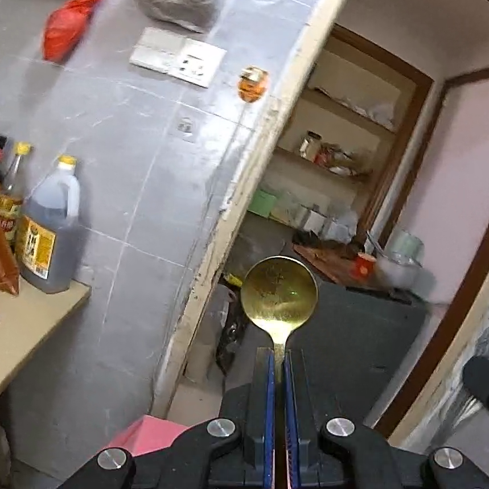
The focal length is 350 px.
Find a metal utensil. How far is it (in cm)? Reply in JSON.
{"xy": [278, 287], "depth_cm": 13.2}
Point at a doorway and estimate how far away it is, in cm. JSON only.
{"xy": [423, 135], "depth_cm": 176.5}
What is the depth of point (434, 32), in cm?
157.5
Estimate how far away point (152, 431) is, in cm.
41.4
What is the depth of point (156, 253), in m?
0.675
